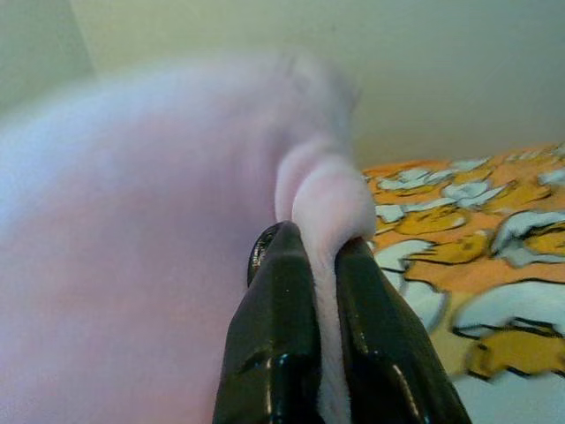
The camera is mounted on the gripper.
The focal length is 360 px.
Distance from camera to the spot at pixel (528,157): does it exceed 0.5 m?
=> yes
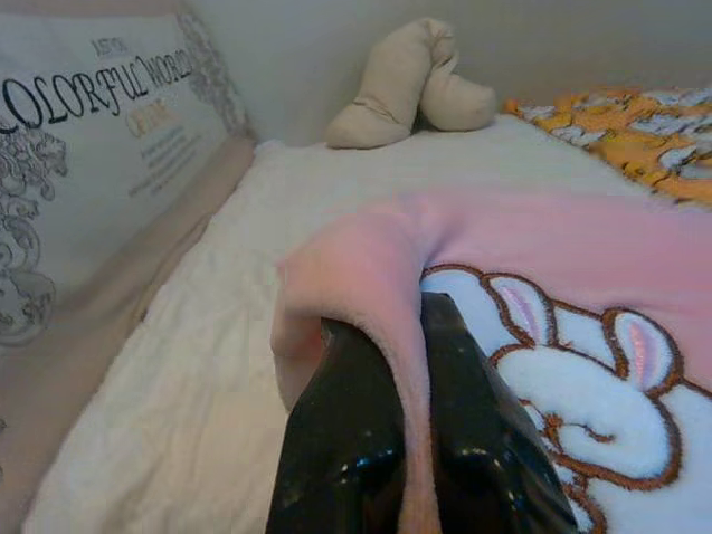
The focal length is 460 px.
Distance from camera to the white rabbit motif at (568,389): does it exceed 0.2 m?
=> no
